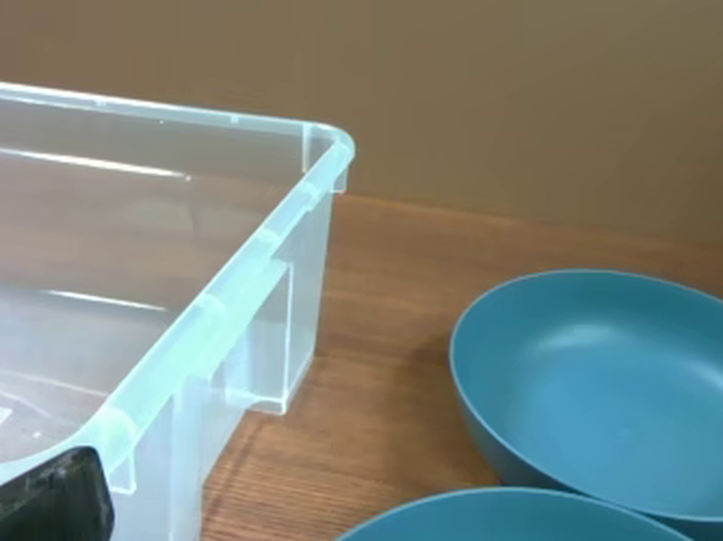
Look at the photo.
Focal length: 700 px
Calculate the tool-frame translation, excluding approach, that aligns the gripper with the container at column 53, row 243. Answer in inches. Left: 10.2 inches, down: 4.7 inches.
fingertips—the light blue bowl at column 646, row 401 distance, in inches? 13.5 inches.
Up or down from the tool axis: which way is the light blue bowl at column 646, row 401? Down.
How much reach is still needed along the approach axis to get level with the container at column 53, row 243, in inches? 12.5 inches.
